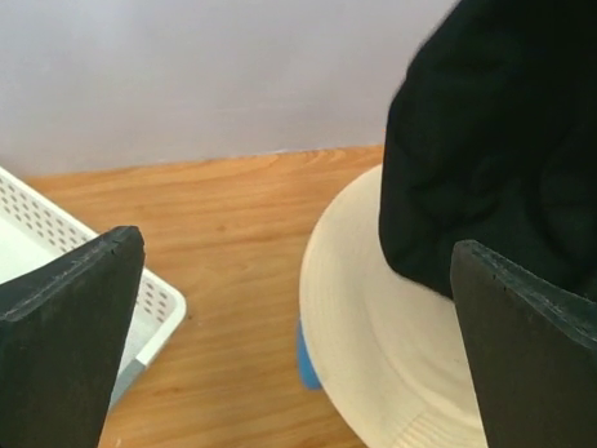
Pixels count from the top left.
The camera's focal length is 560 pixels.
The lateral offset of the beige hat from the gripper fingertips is 5.9 centimetres right.
